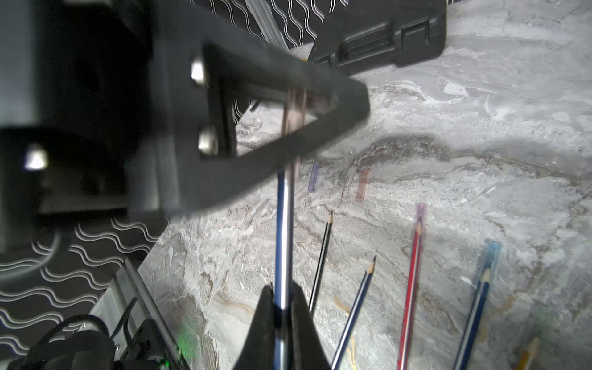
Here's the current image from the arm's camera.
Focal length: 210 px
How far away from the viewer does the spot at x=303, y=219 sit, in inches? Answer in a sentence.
The distance between the lens and the spot at x=303, y=219 is 12.1 in.
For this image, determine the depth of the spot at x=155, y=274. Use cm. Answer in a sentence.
In this image, the depth of the spot at x=155, y=274 is roughly 41.0 cm.
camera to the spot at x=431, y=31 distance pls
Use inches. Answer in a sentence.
Along the camera's viewing axis, the spot at x=431, y=31 is 12.7 in out.
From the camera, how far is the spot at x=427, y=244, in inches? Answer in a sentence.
The camera is separated from the spot at x=427, y=244 by 8.5 in.
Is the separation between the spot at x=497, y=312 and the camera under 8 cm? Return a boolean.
false
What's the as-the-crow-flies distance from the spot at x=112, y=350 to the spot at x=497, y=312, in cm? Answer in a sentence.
A straight line from the spot at x=112, y=350 to the spot at x=497, y=312 would be 38.7 cm long.
